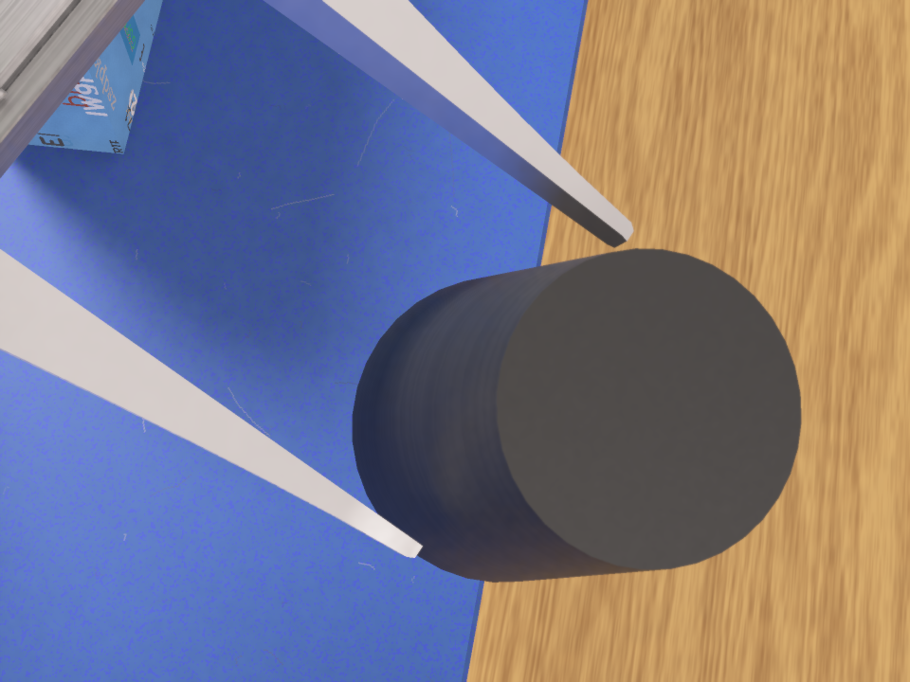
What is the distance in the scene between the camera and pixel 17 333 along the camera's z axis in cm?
23.9

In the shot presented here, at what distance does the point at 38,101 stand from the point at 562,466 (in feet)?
0.436

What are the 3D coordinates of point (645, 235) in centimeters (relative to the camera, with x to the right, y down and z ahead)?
(25.7, -14.3, 162.6)

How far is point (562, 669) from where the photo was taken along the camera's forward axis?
1.389 meters

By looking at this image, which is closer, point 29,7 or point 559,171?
point 29,7

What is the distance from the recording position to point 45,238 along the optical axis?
1.745 feet

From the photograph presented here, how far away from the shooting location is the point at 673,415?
217 millimetres

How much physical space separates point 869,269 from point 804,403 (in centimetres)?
22.4

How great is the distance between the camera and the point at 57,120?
530mm

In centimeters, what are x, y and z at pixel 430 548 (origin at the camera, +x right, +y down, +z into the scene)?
(-0.6, 5.2, 29.8)

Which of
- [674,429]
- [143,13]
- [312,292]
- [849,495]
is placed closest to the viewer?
[674,429]

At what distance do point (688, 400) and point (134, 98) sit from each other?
0.408 meters

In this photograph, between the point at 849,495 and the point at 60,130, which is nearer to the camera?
the point at 60,130

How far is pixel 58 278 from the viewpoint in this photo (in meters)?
0.524

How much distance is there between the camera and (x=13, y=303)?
0.239 metres

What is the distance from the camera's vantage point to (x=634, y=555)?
213 millimetres

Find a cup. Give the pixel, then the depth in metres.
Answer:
(579, 419), 0.213 metres

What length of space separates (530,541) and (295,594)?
263 millimetres
